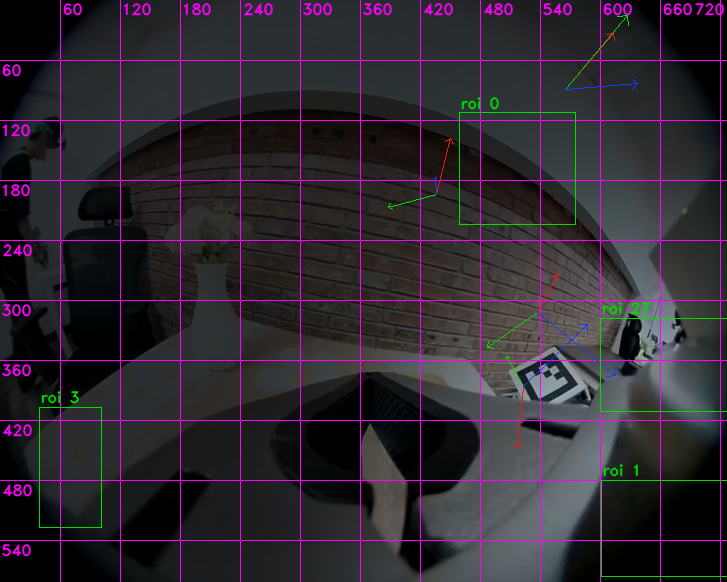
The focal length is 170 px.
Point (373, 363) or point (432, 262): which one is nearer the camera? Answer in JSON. {"estimate": "point (373, 363)"}
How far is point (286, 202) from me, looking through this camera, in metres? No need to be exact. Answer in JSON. {"estimate_m": 0.52}
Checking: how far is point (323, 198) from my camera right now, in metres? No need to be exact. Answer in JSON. {"estimate_m": 0.51}
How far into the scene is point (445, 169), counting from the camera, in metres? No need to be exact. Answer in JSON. {"estimate_m": 0.49}
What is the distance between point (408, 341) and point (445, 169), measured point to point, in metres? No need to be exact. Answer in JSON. {"estimate_m": 0.65}
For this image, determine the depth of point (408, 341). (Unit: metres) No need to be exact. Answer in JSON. {"estimate_m": 0.64}
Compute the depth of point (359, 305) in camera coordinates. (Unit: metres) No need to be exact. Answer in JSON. {"estimate_m": 0.60}
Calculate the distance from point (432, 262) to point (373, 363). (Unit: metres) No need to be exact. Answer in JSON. {"estimate_m": 0.39}
